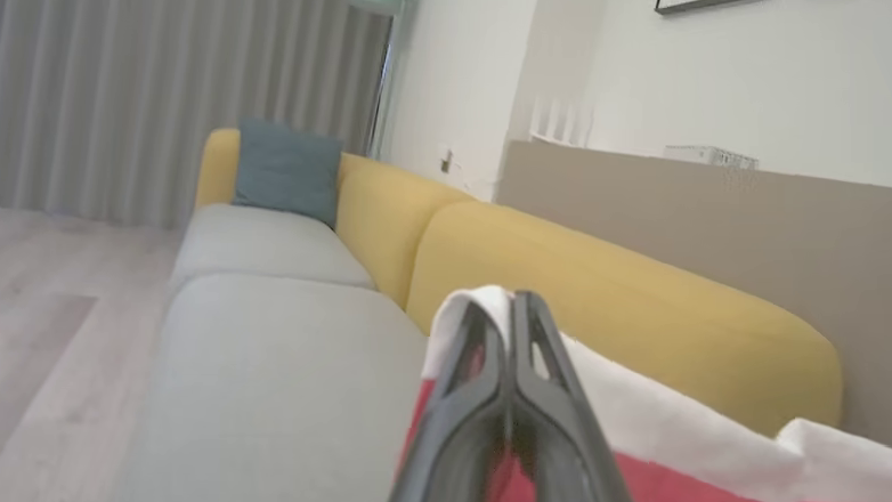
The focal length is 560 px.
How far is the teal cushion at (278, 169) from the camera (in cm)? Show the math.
Actual size ≈ 44.8 cm
Edge pixels: (239, 159), (337, 184)
Size in pixels = √((337 - 239)² + (184 - 159)²) = 101 px
Depth = focal length · actual size / size in pixels = 560 · 44.8 / 101 = 248.4 cm
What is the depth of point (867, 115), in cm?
113.9
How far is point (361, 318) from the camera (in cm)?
131.6
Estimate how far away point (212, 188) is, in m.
2.55
